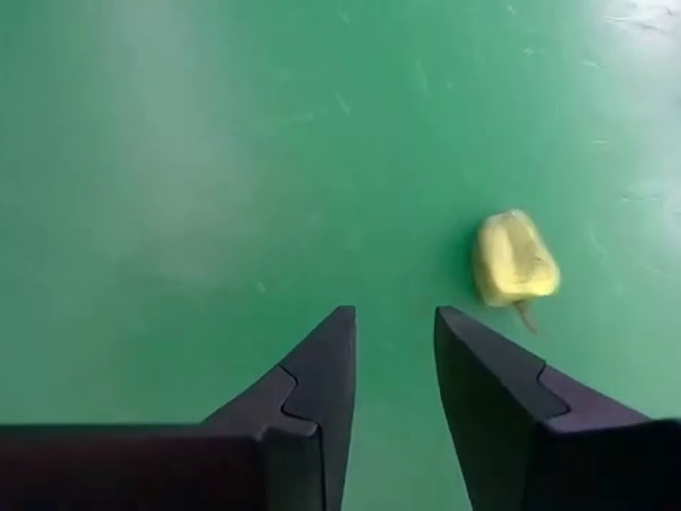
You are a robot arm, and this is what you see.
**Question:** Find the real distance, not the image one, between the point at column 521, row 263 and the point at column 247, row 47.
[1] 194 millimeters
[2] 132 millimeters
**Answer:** [2] 132 millimeters

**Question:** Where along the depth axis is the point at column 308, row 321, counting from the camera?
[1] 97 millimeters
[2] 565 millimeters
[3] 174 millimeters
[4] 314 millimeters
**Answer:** [3] 174 millimeters

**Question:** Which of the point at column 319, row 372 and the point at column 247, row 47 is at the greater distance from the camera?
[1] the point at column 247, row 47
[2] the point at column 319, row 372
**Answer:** [1] the point at column 247, row 47

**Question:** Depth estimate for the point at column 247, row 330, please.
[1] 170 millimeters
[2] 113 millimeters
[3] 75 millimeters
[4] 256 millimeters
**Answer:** [1] 170 millimeters

